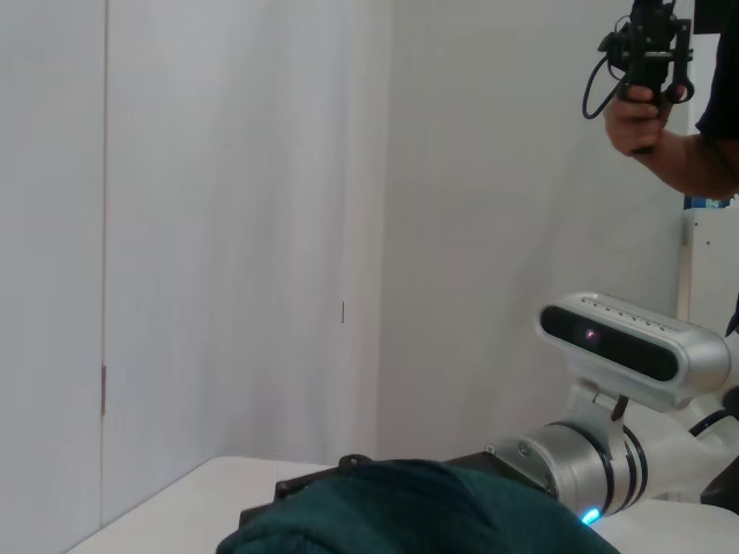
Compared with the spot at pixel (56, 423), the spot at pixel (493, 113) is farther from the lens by 98.1 cm.
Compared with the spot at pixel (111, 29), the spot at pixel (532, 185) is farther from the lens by 93.5 cm.
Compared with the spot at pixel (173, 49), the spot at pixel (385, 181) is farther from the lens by 88.2 cm.
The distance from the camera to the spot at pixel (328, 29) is 111.6 cm.
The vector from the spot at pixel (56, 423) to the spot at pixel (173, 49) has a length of 35.7 cm.
